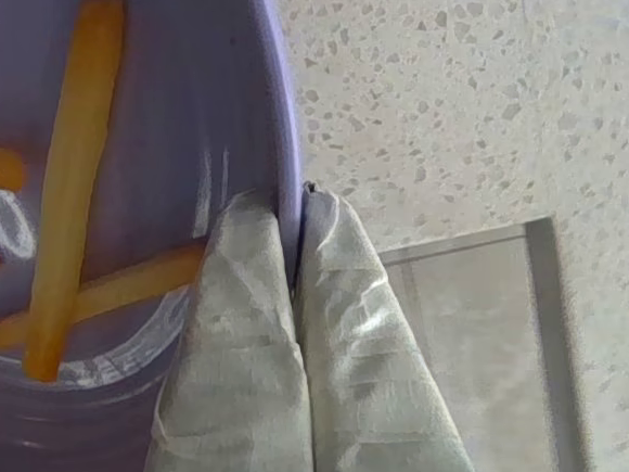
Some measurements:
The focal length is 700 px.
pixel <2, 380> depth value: 19.7 cm
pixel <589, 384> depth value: 21.9 cm
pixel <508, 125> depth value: 19.3 cm
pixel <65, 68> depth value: 16.8 cm
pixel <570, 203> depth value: 19.9 cm
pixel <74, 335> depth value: 18.6 cm
